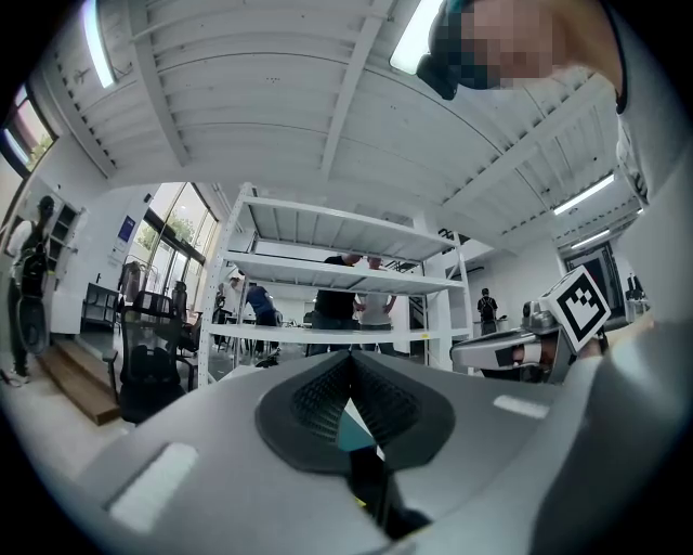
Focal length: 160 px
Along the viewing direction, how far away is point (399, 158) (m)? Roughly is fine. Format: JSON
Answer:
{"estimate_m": 1.6}
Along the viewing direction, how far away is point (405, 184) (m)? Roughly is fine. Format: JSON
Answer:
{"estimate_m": 1.9}
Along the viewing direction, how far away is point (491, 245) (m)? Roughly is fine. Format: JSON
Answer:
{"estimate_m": 2.7}
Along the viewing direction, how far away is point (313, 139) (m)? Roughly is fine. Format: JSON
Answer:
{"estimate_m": 1.4}
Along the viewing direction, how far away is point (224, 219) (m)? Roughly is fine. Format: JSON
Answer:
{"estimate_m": 5.2}
